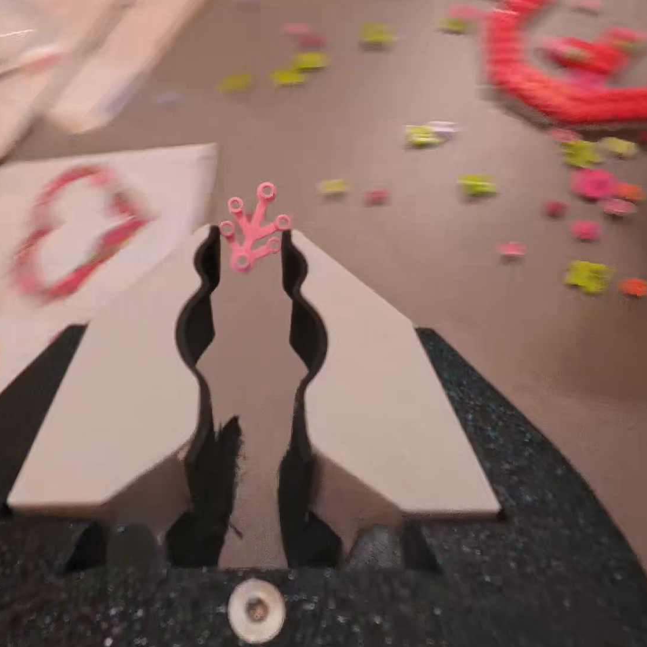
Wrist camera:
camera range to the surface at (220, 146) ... 286 mm
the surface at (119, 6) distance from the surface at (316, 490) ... 412 mm
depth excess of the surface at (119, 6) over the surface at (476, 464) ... 259 mm
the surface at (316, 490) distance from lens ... 76 mm
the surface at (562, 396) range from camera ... 225 mm
